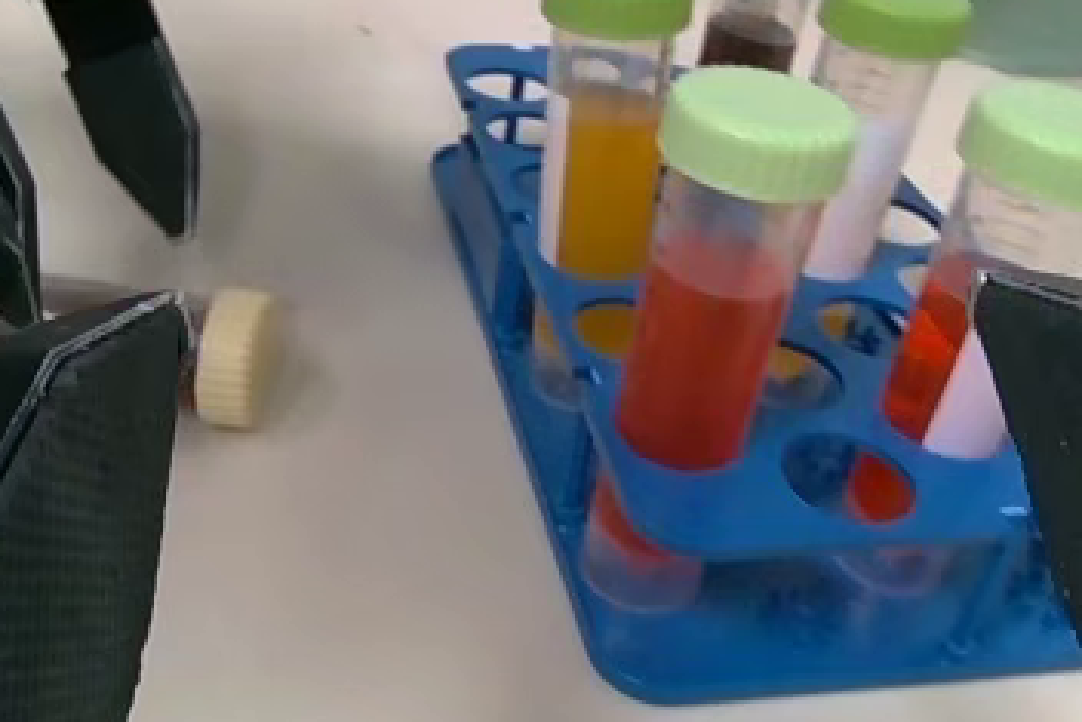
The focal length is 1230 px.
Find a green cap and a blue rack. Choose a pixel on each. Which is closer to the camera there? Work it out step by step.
Green cap: at (754, 133), depth ≈ 19.6 cm
Blue rack: at (816, 600), depth ≈ 25.8 cm
Comparison: 19.6 < 25.8
Closer to the camera: green cap
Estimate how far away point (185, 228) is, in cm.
32.9
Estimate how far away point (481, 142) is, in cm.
34.3
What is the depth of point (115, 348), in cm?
8.8
